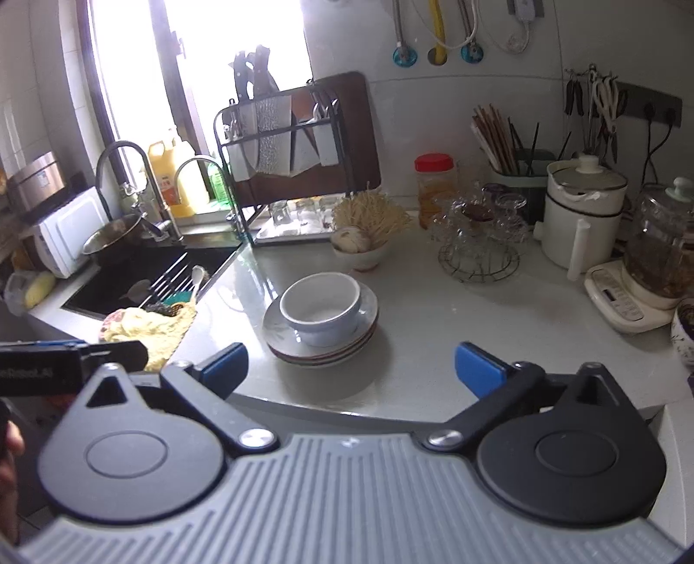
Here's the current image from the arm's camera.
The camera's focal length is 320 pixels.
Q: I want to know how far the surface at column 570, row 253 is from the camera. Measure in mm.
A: 519 millimeters.
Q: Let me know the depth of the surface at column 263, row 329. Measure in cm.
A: 48.3 centimeters.
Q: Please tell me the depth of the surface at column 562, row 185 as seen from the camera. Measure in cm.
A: 48.1 centimeters.
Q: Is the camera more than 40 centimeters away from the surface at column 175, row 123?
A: Yes.
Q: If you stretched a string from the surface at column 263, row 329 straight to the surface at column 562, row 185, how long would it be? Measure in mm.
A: 575 millimeters.
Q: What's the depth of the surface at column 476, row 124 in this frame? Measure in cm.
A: 59.8 centimeters.
